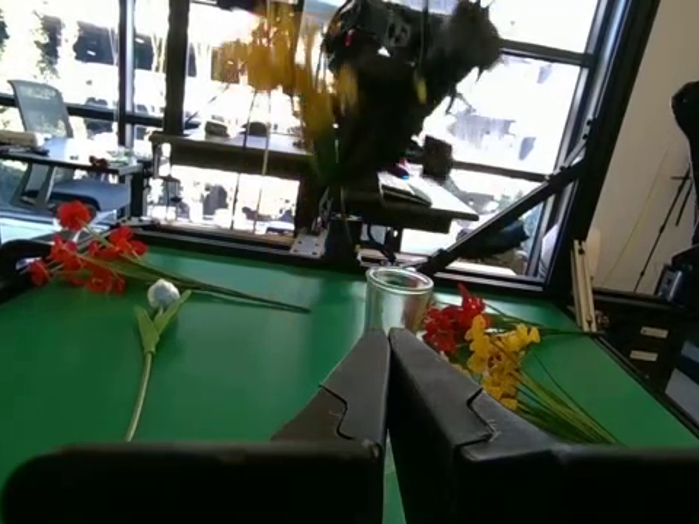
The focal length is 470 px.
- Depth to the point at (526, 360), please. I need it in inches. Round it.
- 24 in.
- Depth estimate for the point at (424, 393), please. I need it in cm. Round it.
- Around 7 cm.
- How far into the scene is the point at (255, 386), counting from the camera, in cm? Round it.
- Maybe 44 cm.
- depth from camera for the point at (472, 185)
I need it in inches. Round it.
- 142 in, roughly.
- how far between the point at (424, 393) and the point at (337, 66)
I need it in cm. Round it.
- ~49 cm
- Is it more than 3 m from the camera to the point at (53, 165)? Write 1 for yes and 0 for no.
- 0
